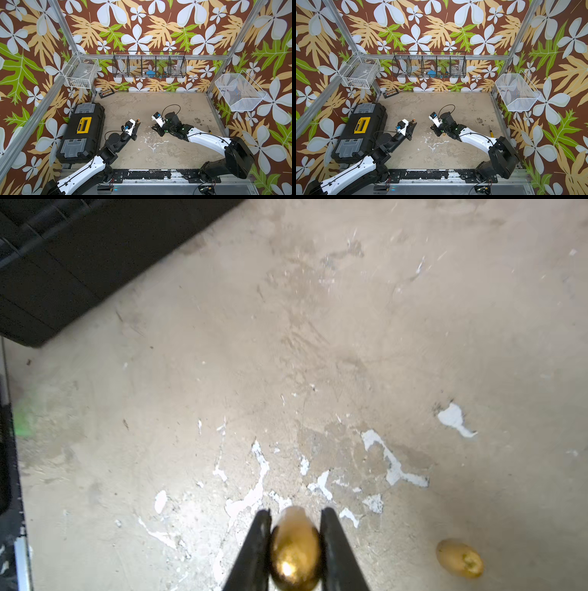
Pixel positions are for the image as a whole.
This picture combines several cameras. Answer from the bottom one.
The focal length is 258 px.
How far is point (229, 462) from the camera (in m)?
0.245
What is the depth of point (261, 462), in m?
0.239
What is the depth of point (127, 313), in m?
0.355
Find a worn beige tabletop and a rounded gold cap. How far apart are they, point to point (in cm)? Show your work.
Worn beige tabletop: pixel (363, 327), depth: about 28.1 cm
Rounded gold cap: pixel (294, 554), depth: about 7.3 cm
Offset across the image: about 12.5 cm
Depth offset = 28.1 - 7.3 = 20.8 cm
Total distance = sqrt(offset across the image^2 + depth offset^2) = sqrt(12.5^2 + 20.8^2) = 24.3 cm
